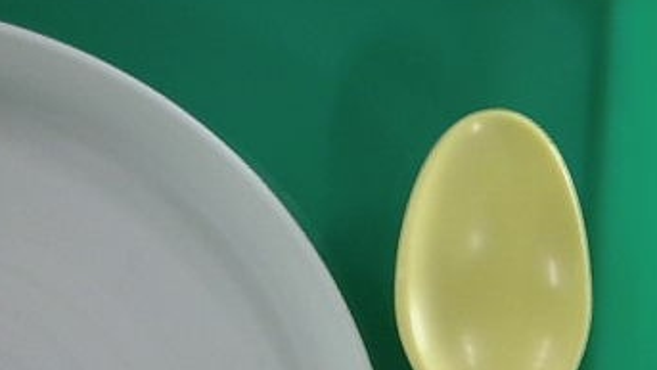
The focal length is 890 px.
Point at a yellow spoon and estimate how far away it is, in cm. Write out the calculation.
Pixel: (493, 259)
Edge pixels: (405, 347), (583, 347)
Span in the image = 583 - 405 = 178 px
Physical span ≈ 3.0 cm
Depth = focal length * physical span / span in the image = 890 * 3.0 / 178 = 15.0 cm
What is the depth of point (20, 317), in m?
0.162
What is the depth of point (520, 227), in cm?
15.6
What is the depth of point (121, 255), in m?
0.164
